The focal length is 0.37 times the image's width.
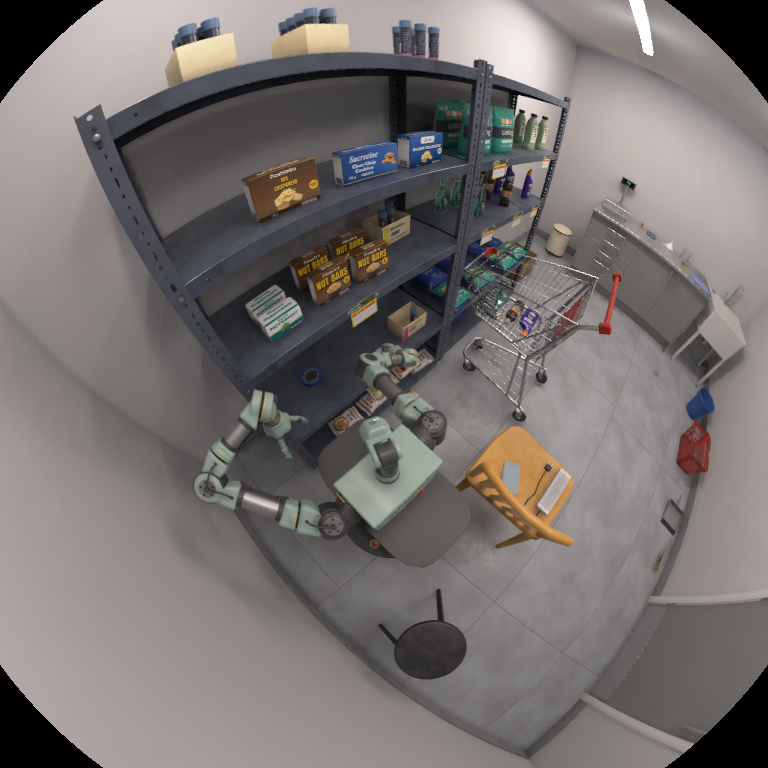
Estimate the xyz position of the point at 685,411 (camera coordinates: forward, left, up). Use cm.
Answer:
(174.1, -306.0, -27.9)

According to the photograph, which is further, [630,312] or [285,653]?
[630,312]

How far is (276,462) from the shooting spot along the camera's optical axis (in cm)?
171.6

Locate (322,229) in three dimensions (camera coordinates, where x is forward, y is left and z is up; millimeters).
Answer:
(1174, 284, 714)

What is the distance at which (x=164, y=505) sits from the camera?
32.30 inches

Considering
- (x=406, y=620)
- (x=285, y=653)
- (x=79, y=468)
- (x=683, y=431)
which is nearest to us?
(x=79, y=468)

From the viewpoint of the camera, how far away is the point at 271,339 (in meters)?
0.907

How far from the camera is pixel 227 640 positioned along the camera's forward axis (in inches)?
20.59

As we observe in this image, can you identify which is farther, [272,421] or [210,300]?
[210,300]

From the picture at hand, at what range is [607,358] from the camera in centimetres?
207.5

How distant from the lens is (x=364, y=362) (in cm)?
107.4

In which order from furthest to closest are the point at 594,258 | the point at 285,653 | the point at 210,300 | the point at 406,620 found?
1. the point at 594,258
2. the point at 406,620
3. the point at 210,300
4. the point at 285,653

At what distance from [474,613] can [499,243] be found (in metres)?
2.716

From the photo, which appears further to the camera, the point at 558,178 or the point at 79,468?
the point at 558,178

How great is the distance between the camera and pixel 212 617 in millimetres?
565

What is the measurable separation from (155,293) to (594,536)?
8.776 feet

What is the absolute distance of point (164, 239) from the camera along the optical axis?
0.656 m

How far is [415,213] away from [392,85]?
2.380ft

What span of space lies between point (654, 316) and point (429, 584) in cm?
327.1

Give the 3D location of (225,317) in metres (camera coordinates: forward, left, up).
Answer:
(0.999, 0.629, 0.264)

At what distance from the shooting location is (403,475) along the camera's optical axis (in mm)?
768

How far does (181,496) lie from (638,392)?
11.064ft

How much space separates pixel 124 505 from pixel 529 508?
157.7cm
